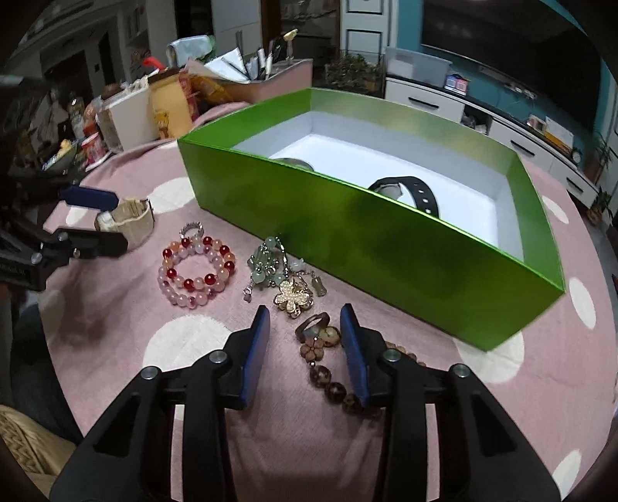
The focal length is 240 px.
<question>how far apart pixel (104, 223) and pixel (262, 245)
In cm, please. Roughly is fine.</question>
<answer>15 cm</answer>
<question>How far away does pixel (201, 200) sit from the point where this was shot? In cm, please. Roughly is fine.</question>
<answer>20 cm</answer>
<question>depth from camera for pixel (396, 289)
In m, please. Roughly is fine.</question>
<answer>0.13 m</answer>
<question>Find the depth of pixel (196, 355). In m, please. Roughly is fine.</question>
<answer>0.12 m</answer>
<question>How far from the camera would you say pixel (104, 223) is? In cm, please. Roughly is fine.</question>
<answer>15 cm</answer>
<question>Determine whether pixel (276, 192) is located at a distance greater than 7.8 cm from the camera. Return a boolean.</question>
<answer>true</answer>
